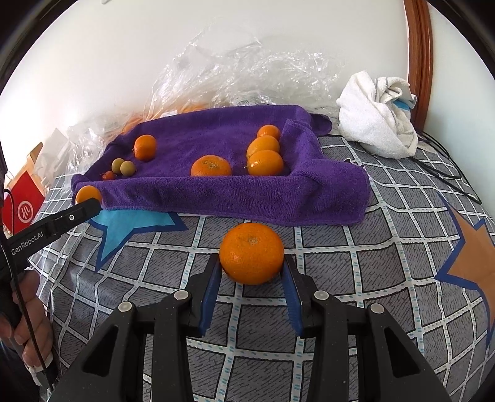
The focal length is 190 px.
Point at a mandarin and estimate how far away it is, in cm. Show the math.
Position in the image: (251, 250)
Edge pixels: (219, 253), (283, 253)
Size in the image = 283 - 219 = 64 px
True size ≈ 3.8 cm
Depth = focal length * true size / size in the image = 190 * 3.8 / 64 = 11.3 cm
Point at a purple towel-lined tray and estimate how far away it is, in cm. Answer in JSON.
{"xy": [318, 190], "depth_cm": 14.0}
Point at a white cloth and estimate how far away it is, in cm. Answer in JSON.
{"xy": [370, 119], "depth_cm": 19.1}
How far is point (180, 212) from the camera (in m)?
0.183
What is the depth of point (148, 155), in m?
0.251
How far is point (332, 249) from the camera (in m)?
0.134
